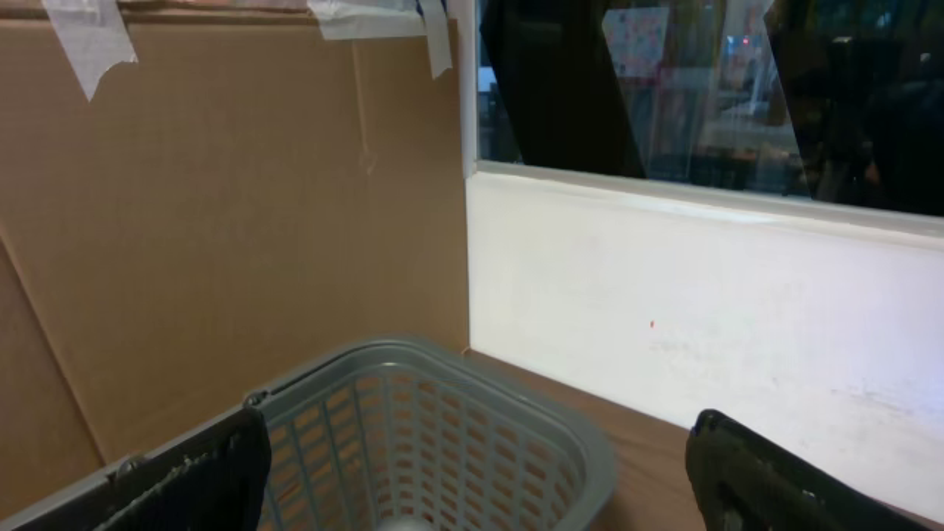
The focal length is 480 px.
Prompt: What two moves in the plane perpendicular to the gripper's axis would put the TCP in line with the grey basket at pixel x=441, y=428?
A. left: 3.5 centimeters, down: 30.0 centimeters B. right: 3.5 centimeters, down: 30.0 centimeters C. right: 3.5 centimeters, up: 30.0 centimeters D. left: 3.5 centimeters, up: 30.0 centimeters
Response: A

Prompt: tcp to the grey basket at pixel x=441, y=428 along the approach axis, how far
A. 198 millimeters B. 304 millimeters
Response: B

